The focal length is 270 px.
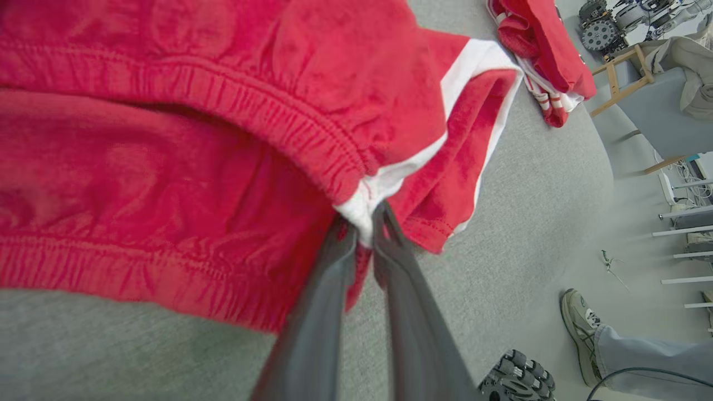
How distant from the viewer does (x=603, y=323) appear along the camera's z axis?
0.79m

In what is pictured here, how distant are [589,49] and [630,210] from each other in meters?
1.34

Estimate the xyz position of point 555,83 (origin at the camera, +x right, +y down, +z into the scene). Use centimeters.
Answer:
(21.9, -11.9, 29.1)

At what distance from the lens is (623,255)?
1167mm

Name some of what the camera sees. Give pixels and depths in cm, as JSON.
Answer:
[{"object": "garment", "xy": [195, 140], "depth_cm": 10.8}]

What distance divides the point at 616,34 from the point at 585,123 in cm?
234.3

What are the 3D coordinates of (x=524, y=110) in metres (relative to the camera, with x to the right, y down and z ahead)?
(0.179, -0.087, 0.286)

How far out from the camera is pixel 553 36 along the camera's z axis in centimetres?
28.1

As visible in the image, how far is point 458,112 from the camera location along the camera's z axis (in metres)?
0.15

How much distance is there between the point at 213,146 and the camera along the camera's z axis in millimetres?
111

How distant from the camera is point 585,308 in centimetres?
81.0

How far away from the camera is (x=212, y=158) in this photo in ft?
0.37

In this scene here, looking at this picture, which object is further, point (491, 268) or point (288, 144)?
point (491, 268)

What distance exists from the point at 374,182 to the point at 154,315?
9.4 centimetres

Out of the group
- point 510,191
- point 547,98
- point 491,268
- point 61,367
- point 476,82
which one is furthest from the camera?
point 547,98

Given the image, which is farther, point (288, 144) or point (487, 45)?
point (487, 45)

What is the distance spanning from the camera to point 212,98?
0.296ft
